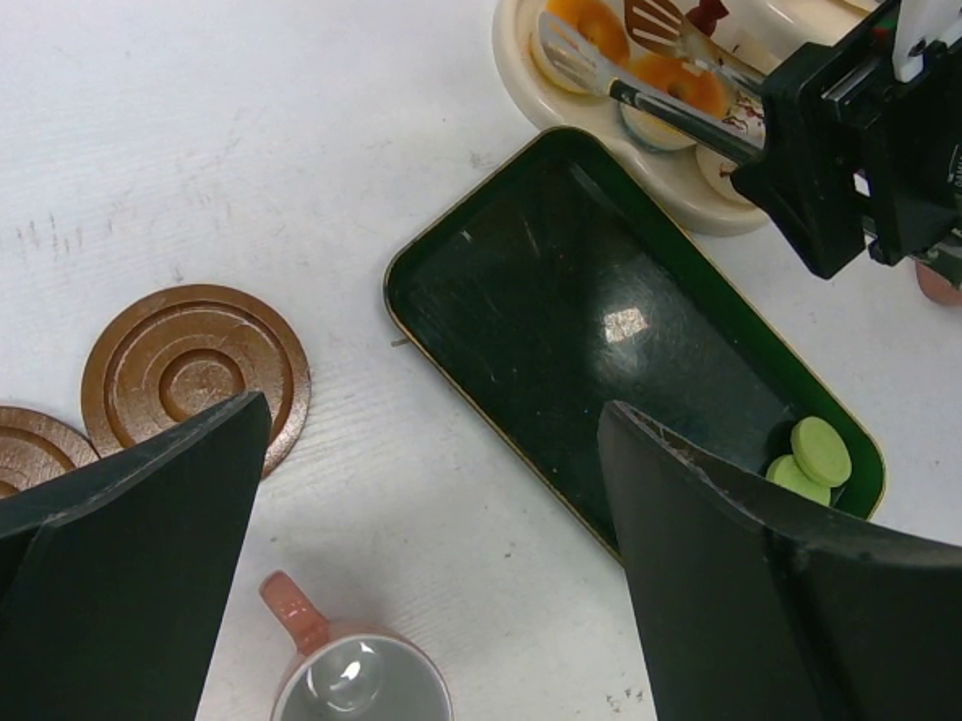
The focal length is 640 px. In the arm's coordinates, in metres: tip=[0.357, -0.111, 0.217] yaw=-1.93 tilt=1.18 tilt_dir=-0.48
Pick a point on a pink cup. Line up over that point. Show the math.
Pink cup: pixel (362, 681)
Spot straight below the gripper: (344, 471)
Offset right in the image ≈ 0.010 m
Offset up in the image ≈ -0.095 m
Image right, in the arm's axes = (cos(yaw), sin(yaw)) = (cos(-1.93), sin(-1.93)) = (-0.352, -0.936)
Image up, in the arm's axes = (-sin(yaw), cos(yaw)) = (0.936, -0.352)
Move = offset right × image right + offset up × image up = 0.010 × (-0.352, -0.936) + (-0.095) × (0.936, -0.352) = (-0.092, 0.024) m
Target = tip + move = (0.357, -0.111) + (-0.092, 0.024) = (0.265, -0.087) m
Distance to move = √((-0.092)² + 0.024²) = 0.095 m
Lined up already (within 0.02 m)? 0.095 ≥ 0.02, so no
